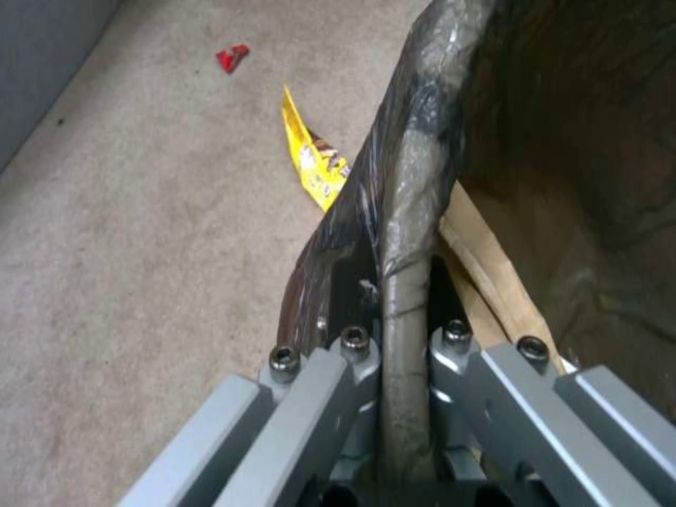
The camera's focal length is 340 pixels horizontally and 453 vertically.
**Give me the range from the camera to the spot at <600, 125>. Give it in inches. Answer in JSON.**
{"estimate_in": 6.8}

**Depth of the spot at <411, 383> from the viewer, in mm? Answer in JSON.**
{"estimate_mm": 90}

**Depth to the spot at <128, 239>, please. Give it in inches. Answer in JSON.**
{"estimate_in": 18.9}

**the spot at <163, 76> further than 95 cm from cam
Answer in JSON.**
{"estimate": false}

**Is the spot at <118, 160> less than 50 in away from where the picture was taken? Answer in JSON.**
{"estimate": true}

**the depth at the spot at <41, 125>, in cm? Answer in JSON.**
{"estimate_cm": 59.0}

